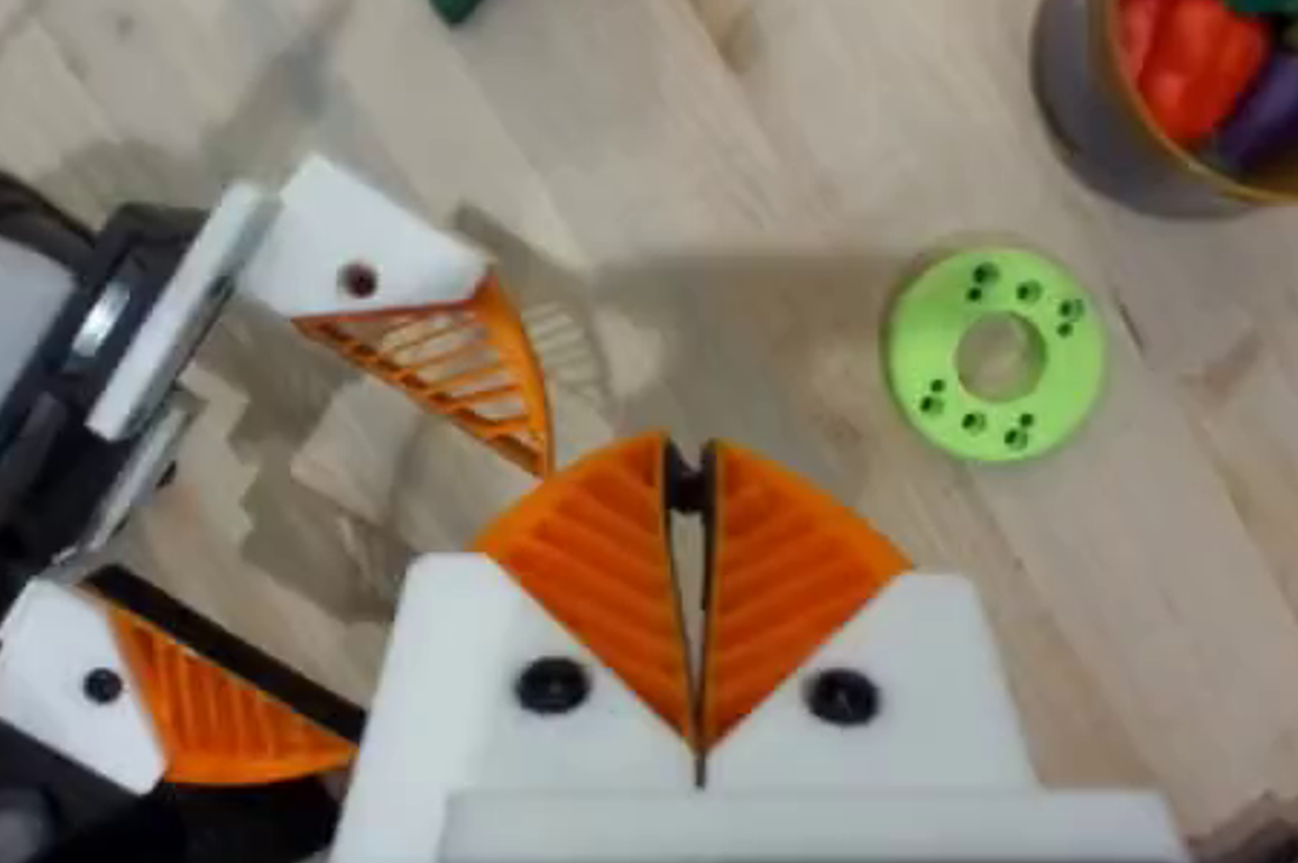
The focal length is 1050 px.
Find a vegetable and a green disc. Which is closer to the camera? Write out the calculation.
Vegetable: pixel (1192, 47), depth ≈ 37.2 cm
Green disc: pixel (994, 286), depth ≈ 42.5 cm
Depths: 37.2 < 42.5
Answer: vegetable
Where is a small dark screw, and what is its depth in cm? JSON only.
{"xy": [554, 683], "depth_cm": 14.3}
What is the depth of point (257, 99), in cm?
43.0
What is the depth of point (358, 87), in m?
0.430
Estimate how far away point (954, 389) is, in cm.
42.9
